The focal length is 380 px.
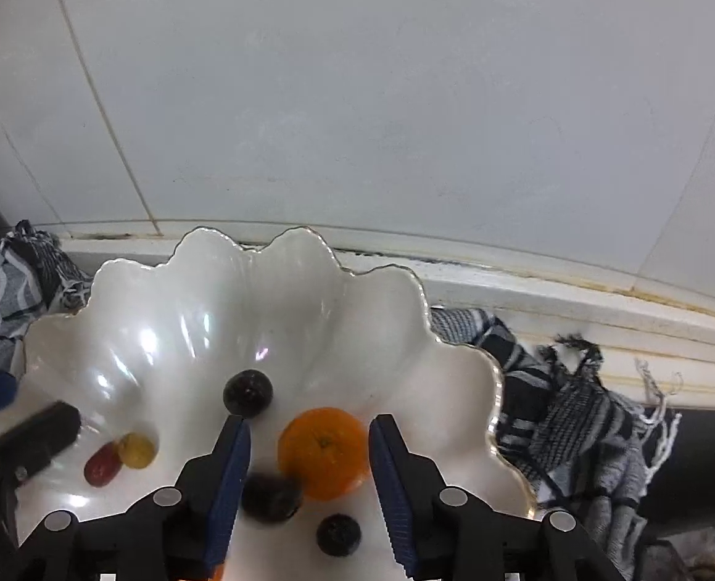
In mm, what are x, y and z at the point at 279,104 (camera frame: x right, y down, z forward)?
(-35, -92, 167)

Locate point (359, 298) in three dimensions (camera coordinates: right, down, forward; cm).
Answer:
(0.1, 0.4, 20.6)

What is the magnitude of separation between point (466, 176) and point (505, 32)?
0.259 feet

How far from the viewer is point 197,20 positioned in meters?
0.13

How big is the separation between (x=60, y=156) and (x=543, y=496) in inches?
14.69

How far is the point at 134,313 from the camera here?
20.2 cm

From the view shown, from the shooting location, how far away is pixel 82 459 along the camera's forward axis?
0.559 feet

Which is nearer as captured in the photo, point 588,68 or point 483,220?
point 588,68

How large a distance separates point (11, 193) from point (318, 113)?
288 mm

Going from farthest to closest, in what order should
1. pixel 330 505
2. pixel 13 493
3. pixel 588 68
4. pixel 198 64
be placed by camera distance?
1. pixel 330 505
2. pixel 198 64
3. pixel 588 68
4. pixel 13 493

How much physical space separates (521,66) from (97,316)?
262 millimetres

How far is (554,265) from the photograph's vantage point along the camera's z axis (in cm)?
21.9

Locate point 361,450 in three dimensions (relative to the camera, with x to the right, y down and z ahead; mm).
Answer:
(3, 75, 167)

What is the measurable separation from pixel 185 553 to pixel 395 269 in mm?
160

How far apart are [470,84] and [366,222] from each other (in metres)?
0.10

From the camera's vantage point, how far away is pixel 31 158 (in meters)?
0.19

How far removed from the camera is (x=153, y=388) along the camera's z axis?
0.20 m

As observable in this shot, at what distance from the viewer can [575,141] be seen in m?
0.15

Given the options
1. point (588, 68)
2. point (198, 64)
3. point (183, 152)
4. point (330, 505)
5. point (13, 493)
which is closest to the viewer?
point (13, 493)

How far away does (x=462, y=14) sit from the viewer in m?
0.12

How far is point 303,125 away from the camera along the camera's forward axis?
0.577ft

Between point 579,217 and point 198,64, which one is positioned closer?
point 198,64
